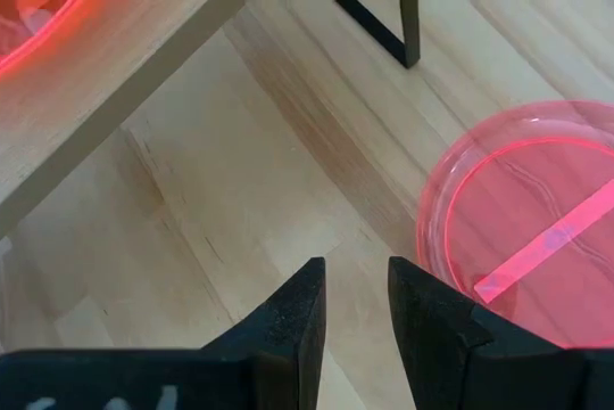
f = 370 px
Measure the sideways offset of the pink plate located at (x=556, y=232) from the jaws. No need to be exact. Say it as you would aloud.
right: thirteen centimetres
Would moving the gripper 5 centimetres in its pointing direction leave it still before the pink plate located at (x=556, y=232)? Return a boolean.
true
